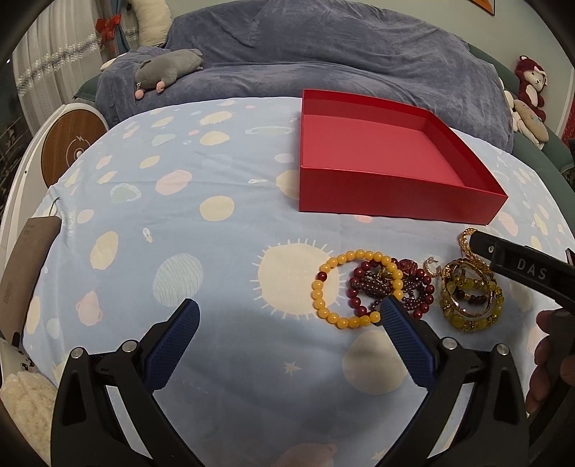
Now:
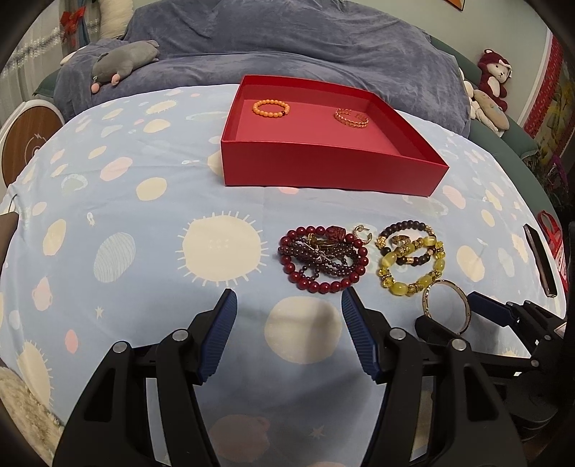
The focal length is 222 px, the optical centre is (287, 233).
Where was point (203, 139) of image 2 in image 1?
[267, 156]
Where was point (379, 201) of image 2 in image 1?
[445, 231]
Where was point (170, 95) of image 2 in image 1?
[223, 106]
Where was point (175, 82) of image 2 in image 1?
[223, 91]
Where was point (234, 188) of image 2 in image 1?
[309, 214]
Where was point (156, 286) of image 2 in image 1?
[230, 316]
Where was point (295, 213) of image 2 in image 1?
[371, 243]
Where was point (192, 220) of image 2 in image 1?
[267, 247]
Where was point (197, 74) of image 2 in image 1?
[245, 83]
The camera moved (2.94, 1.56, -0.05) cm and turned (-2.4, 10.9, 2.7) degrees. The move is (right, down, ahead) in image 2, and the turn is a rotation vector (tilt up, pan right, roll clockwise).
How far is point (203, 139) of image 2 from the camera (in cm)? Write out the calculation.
Match in image 1: (267, 156)
Lens distortion: too large to triangulate
Depth by eye ≈ 24.5 cm
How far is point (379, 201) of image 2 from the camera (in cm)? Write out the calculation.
Match in image 1: (445, 231)
Lens distortion: too large to triangulate
Depth by eye ≈ 21.3 cm
